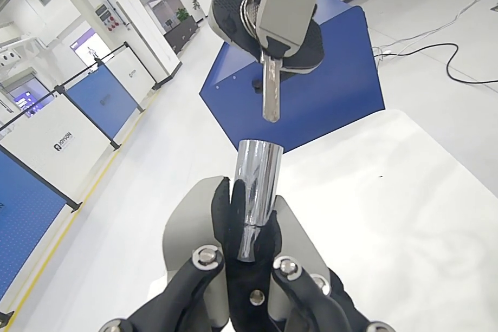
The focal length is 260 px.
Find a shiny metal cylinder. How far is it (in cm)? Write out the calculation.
Location: (257, 166)
Edges: (242, 260), (262, 141)
Span in pixels = √((262 - 242)² + (260 - 141)²) = 121 px
True span ≈ 5.2 cm
Distance from the camera = focal length × true span / span in pixels = 260 × 5.2 / 121 = 11.2 cm
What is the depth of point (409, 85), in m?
1.609
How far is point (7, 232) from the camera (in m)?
2.660
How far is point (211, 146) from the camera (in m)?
2.429
